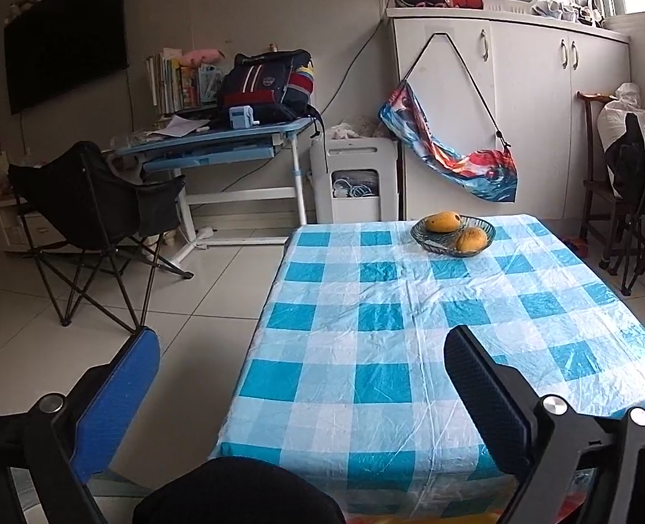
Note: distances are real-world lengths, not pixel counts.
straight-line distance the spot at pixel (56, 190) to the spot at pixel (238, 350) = 765 millimetres
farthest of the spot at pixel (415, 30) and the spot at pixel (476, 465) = The spot at pixel (415, 30)
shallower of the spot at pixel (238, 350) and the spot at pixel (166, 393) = The spot at pixel (166, 393)
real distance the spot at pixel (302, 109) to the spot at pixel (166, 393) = 1031 millimetres
